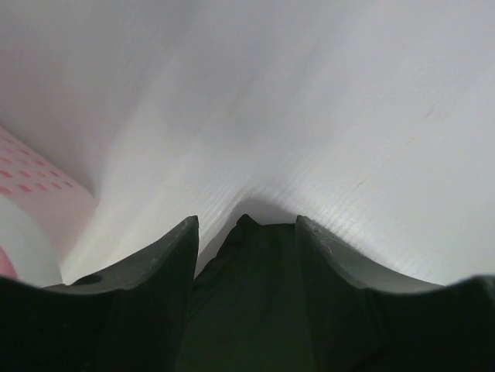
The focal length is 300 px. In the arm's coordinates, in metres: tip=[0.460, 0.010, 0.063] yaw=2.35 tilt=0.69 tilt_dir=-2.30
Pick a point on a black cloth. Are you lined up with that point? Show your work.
Black cloth: pixel (247, 311)
Spot straight below the gripper: (246, 202)
Offset right in the image ≈ 0.001 m
Offset up in the image ≈ -0.078 m
Image right, in the arm's axes = (cos(yaw), sin(yaw)) = (cos(2.35), sin(2.35)) = (-0.703, 0.711)
Image up, in the arm's axes = (-sin(yaw), cos(yaw)) = (-0.711, -0.703)
Move = offset right × image right + offset up × image up = 0.001 × (-0.703, 0.711) + (-0.078) × (-0.711, -0.703) = (0.055, 0.056) m
Goal = tip + move = (0.460, 0.010) + (0.055, 0.056) = (0.515, 0.066) m
Distance to move = √(0.055² + 0.056²) = 0.078 m
Lined up (within 0.02 m)? 0.078 ≥ 0.02, so no
